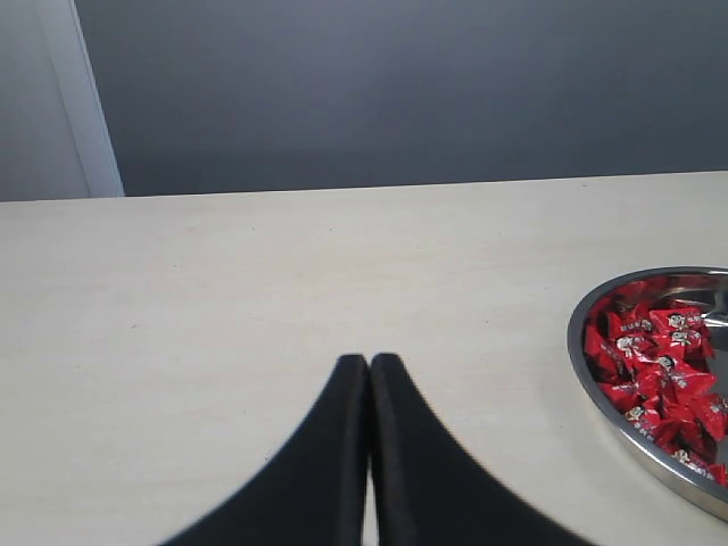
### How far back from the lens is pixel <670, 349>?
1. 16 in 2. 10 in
1. 16 in

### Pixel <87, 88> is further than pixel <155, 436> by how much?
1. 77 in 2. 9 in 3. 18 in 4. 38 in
3. 18 in

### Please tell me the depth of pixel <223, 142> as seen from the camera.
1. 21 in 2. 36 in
2. 36 in

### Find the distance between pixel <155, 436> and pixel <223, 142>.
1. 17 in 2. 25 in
2. 25 in

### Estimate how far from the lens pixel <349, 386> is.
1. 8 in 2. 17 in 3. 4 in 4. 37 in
3. 4 in

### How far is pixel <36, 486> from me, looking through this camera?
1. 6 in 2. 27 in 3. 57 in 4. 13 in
4. 13 in

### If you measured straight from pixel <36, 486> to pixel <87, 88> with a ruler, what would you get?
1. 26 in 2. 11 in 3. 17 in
1. 26 in

